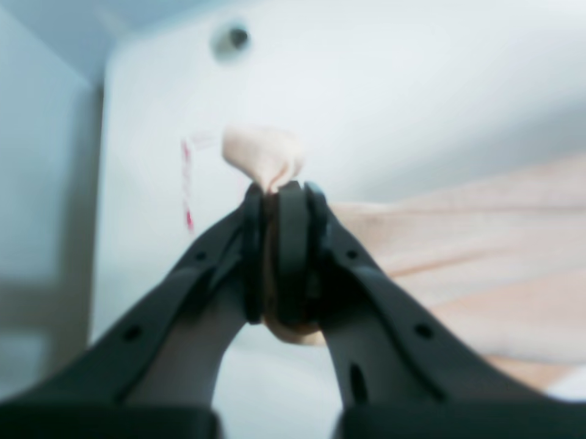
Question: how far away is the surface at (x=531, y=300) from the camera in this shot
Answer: About 31.0 cm from the camera.

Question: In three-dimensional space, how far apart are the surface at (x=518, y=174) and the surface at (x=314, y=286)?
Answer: Close to 35.4 cm.

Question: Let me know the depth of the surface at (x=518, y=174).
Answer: Estimated at 35.7 cm.

